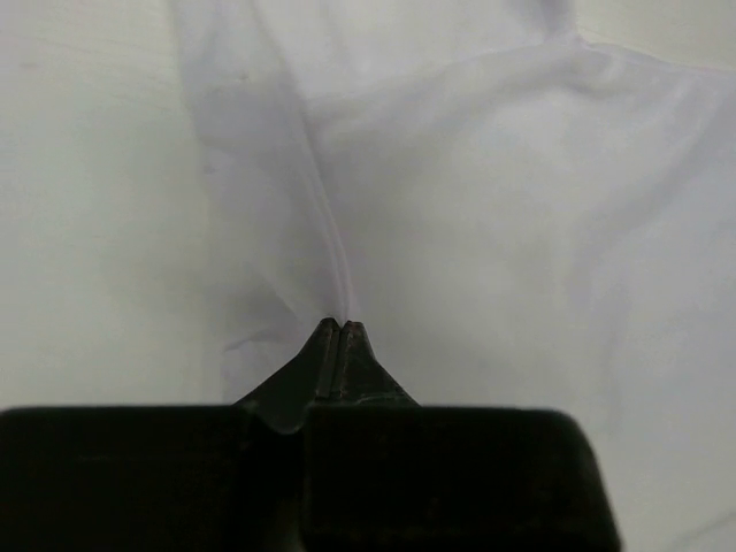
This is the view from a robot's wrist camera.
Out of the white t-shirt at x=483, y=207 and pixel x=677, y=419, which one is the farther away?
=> pixel x=677, y=419
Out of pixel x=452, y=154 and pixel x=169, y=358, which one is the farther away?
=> pixel x=169, y=358
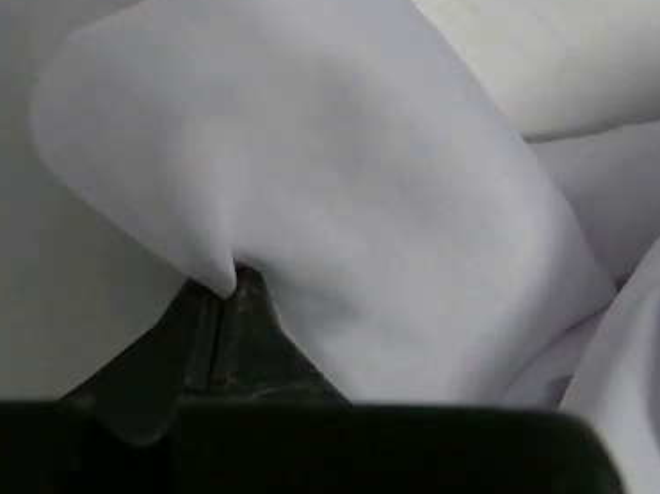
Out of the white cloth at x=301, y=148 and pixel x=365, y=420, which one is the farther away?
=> white cloth at x=301, y=148
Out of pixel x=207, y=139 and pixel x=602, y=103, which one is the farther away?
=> pixel x=602, y=103
